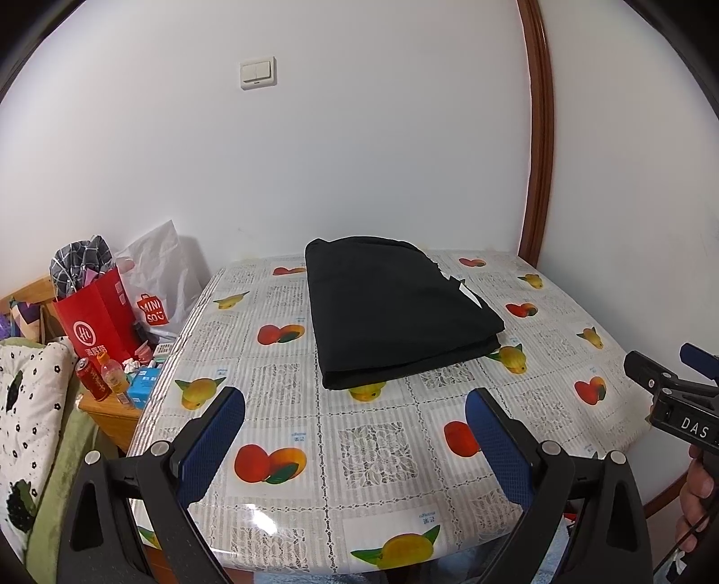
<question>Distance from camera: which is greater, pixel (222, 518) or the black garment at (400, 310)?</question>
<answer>Between pixel (222, 518) and the black garment at (400, 310), the object deeper in the scene is the black garment at (400, 310).</answer>
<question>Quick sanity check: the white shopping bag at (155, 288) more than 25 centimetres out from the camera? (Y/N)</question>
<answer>Y</answer>
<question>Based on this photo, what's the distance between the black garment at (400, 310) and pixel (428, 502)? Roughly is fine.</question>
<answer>The Euclidean distance from the black garment at (400, 310) to pixel (428, 502) measures 28 centimetres.</answer>
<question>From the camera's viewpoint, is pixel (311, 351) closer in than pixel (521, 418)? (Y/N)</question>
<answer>N</answer>
